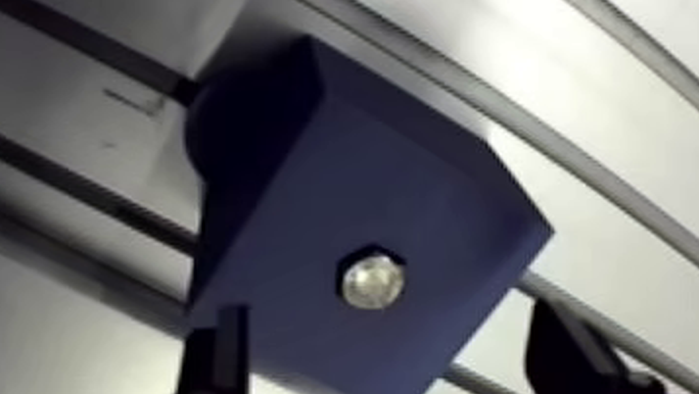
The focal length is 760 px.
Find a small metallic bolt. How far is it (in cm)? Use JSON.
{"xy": [372, 281], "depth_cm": 19.7}
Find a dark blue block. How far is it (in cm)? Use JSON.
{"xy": [345, 173], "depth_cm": 18.5}
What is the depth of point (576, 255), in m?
0.275
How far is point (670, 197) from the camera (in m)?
0.263
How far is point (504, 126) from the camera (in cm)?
25.4
